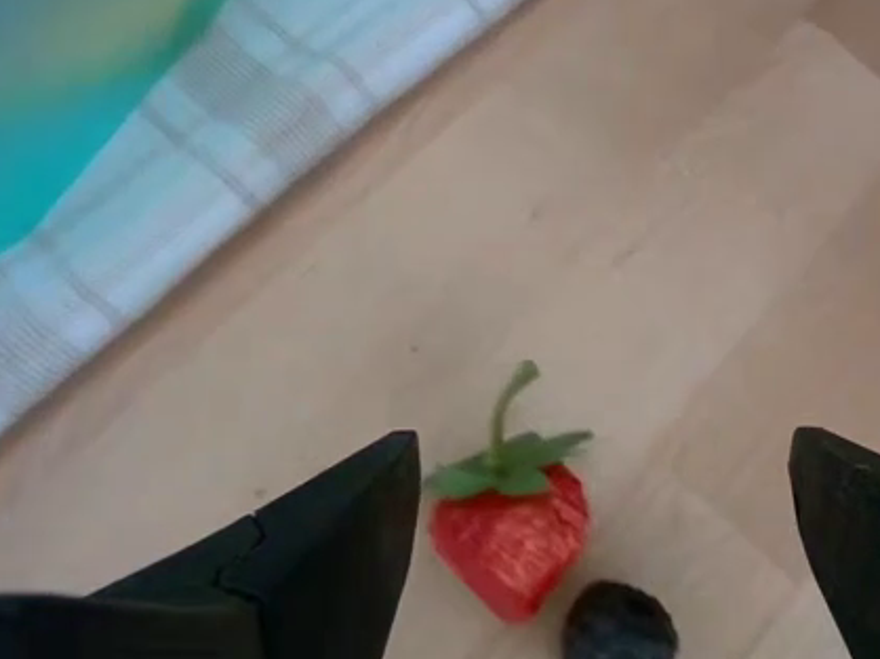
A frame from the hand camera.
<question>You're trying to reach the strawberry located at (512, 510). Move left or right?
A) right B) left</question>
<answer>B</answer>
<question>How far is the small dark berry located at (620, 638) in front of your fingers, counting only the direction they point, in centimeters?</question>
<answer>1.2cm</answer>
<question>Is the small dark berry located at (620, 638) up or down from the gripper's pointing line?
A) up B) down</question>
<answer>B</answer>
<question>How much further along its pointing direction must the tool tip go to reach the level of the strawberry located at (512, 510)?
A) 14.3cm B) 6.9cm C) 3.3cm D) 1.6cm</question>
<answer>D</answer>
